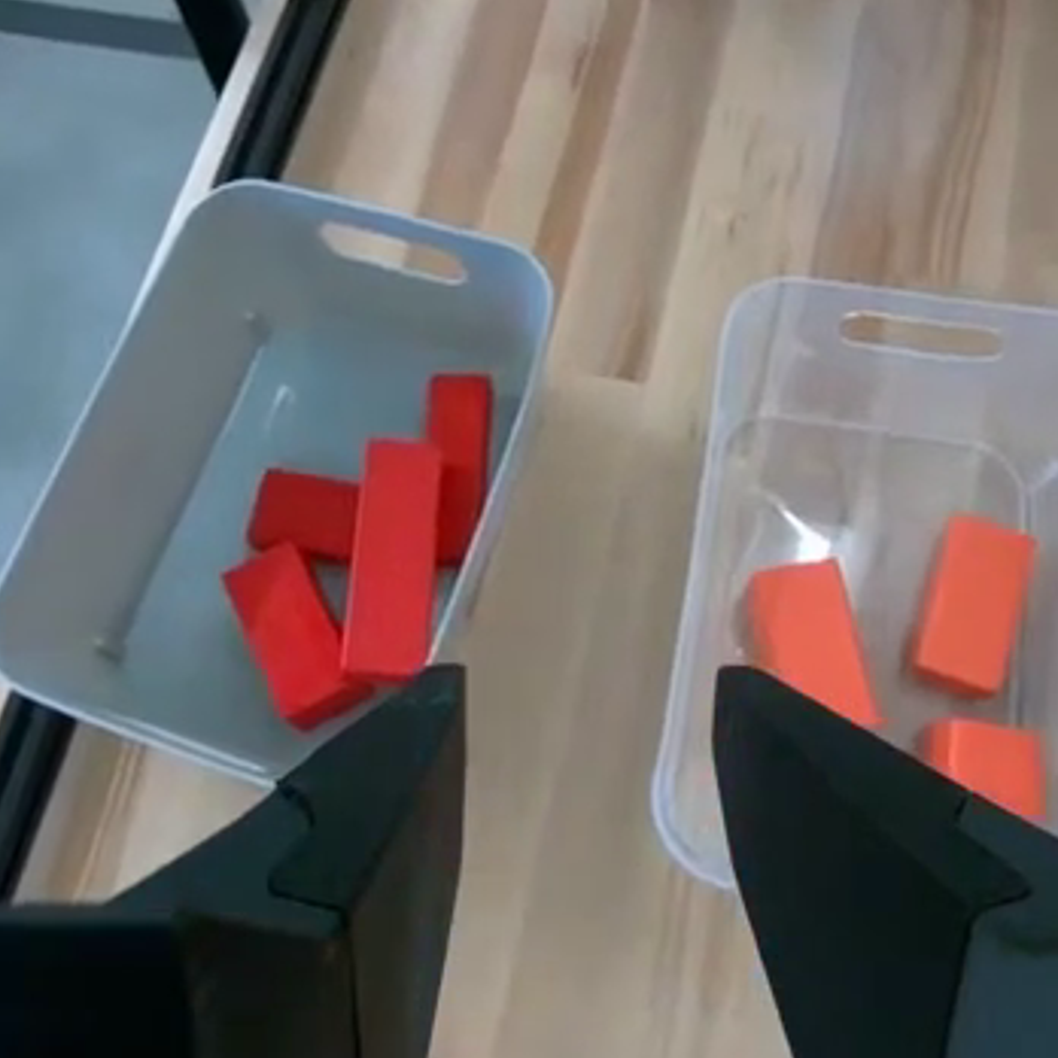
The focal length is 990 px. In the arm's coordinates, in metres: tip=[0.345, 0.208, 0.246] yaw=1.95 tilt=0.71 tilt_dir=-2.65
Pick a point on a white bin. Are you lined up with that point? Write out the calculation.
White bin: pixel (290, 338)
Going straight down, the gripper lands at: (618, 846)
Gap right in the image ~ -0.131 m
Gap up in the image ~ 0.205 m
Image right, in the arm's axes = (cos(yaw), sin(yaw)) = (cos(1.95), sin(1.95)) = (-0.370, 0.929)
Image up, in the arm's axes = (-sin(yaw), cos(yaw)) = (-0.929, -0.370)
Move = gap right * image right + gap up * image up = -0.131 * (-0.370, 0.929) + 0.205 * (-0.929, -0.370) = (-0.142, -0.198) m
Goal = tip + move = (0.345, 0.208) + (-0.142, -0.198) = (0.203, 0.010) m
Length of the move = sqrt((-0.142)**2 + (-0.198)**2) = 0.244 m
Lined up (within 0.02 m)? 0.244 >= 0.02, so no
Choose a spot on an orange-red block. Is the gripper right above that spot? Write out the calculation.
Orange-red block: pixel (278, 600)
Going straight down, the gripper lands at: (618, 846)
Gap right in the image ~ -0.119 m
Gap up in the image ~ 0.084 m
Image right, in the arm's axes = (cos(yaw), sin(yaw)) = (cos(1.95), sin(1.95)) = (-0.370, 0.929)
Image up, in the arm's axes = (-sin(yaw), cos(yaw)) = (-0.929, -0.370)
Move = gap right * image right + gap up * image up = -0.119 * (-0.370, 0.929) + 0.084 * (-0.929, -0.370) = (-0.034, -0.142) m
Goal = tip + move = (0.345, 0.208) + (-0.034, -0.142) = (0.311, 0.066) m
Length of the move = sqrt((-0.034)**2 + (-0.142)**2) = 0.146 m
Lined up (within 0.02 m)? 0.146 >= 0.02, so no
